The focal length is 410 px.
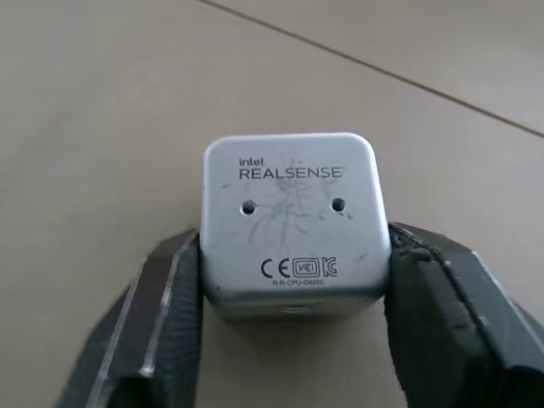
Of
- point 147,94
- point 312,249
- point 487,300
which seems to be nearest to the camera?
point 487,300

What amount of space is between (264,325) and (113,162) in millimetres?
66

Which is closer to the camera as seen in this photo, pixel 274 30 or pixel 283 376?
pixel 283 376

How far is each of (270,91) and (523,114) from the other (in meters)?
0.089

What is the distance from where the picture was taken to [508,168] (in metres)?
0.134

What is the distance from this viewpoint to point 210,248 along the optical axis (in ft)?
0.287

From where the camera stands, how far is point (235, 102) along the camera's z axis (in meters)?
0.138

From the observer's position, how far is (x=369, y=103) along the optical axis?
0.143m

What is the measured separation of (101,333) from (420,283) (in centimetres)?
5.4

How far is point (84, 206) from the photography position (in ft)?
0.371

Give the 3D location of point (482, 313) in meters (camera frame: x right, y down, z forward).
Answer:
(0.031, 0.016, 0.061)

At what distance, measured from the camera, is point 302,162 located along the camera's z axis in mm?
98

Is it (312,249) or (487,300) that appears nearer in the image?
(487,300)

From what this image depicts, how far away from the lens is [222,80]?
14.3 cm

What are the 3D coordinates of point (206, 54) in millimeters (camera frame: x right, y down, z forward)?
(-24, -54, 148)

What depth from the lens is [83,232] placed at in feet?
0.356

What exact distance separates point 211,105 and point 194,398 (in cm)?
9.1

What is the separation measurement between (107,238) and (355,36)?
118mm

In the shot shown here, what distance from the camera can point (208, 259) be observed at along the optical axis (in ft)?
0.284

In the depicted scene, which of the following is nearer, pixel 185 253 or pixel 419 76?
pixel 185 253

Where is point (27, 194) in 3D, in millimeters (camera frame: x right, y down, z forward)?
(-71, -3, 116)

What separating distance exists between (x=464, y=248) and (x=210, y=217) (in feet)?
0.168

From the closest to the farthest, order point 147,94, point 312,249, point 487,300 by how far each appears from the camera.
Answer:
point 487,300
point 312,249
point 147,94
